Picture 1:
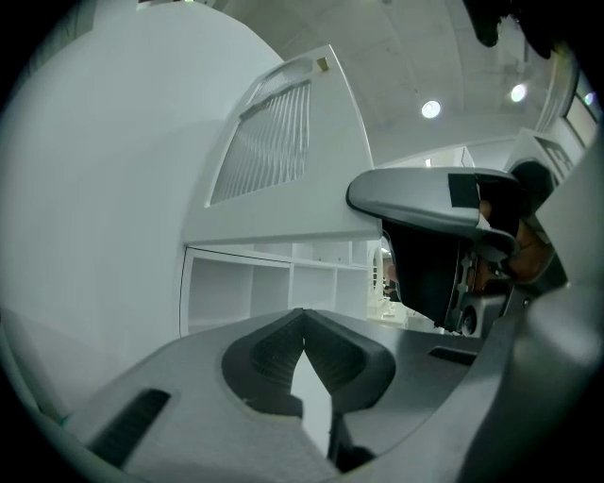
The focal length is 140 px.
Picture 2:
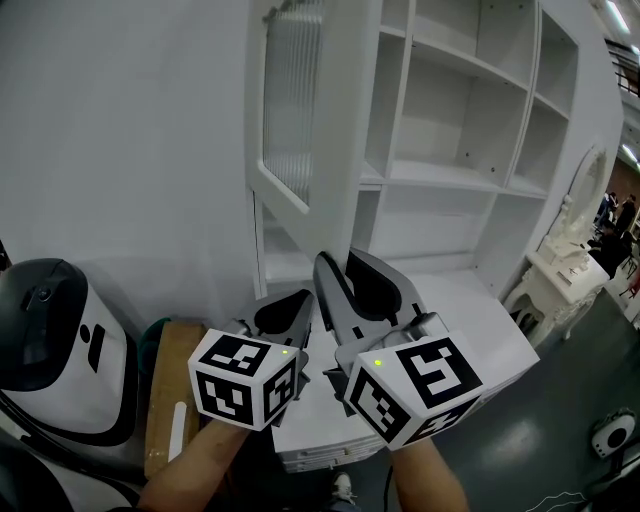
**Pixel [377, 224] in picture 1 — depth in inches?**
3.3 inches

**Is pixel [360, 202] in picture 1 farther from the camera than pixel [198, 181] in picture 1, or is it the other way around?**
pixel [198, 181] in picture 1

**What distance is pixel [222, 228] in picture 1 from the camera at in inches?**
6.3 inches

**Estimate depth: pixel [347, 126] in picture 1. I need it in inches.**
5.1 inches

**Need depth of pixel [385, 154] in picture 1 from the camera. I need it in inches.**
156.8 inches

